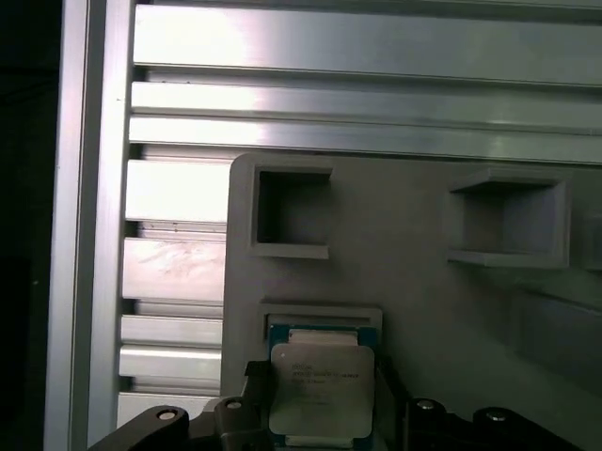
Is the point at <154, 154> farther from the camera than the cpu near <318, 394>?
yes
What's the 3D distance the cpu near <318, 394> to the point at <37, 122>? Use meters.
About 1.207 m.
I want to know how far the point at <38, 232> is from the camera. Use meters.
It's 1.036 m away.
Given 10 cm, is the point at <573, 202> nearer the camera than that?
no
